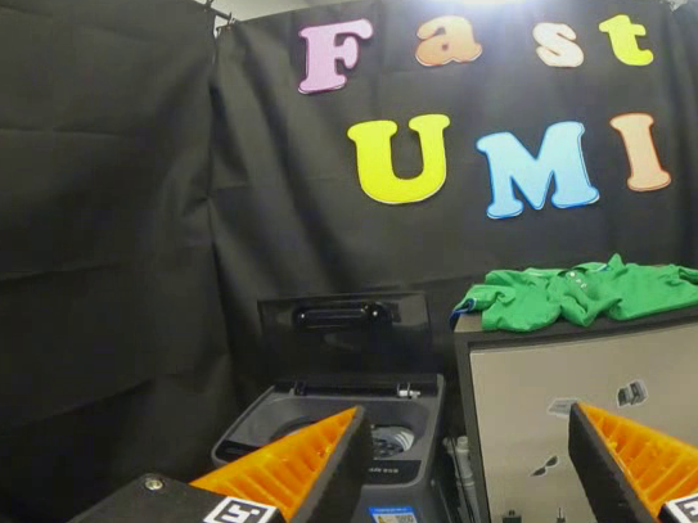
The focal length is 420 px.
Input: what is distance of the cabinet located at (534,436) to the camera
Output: Its depth is about 46.3 centimeters.
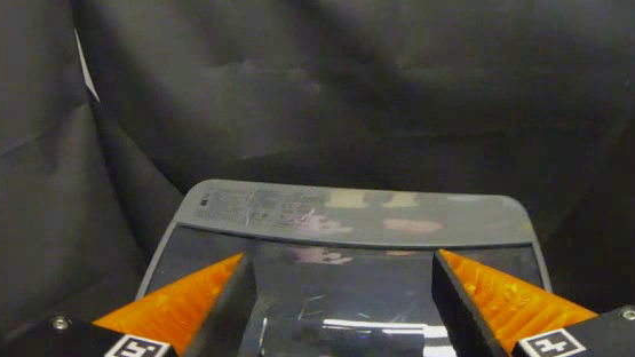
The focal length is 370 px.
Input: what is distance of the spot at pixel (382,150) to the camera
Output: Its depth is about 80.6 centimeters.
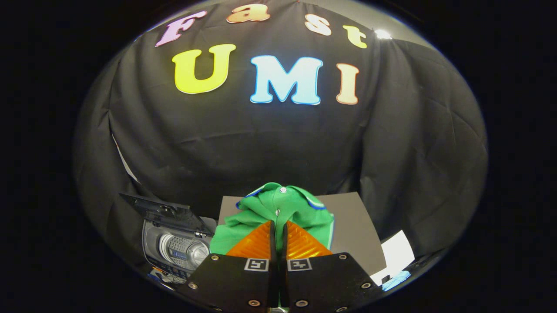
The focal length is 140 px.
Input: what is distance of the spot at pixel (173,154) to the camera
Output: Its depth is about 64.4 centimeters.
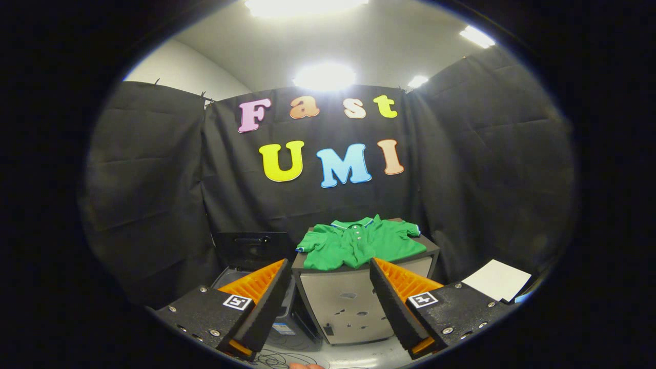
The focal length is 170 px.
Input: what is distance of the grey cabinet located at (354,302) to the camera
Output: Its depth is about 37.2 centimeters.
